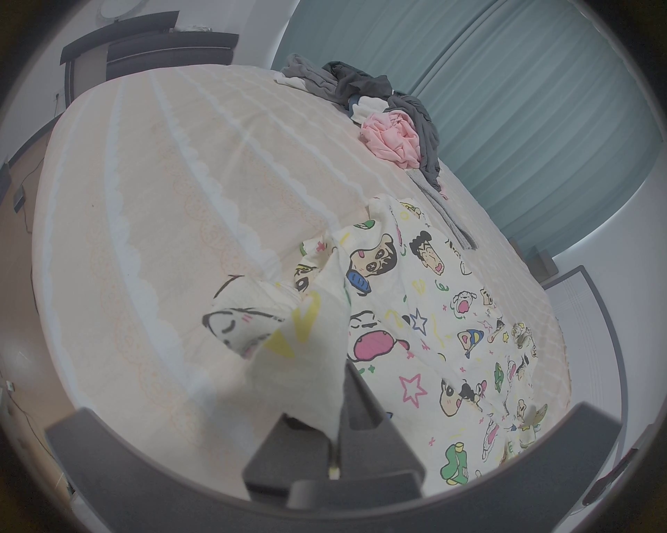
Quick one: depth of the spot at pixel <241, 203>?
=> Around 13.3 centimetres.
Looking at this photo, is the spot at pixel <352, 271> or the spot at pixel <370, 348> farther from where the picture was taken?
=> The spot at pixel <352, 271>, by depth.
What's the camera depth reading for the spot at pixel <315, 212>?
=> The depth is 16.6 centimetres.
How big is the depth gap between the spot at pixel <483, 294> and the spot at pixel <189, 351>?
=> 15.6 centimetres more distance.
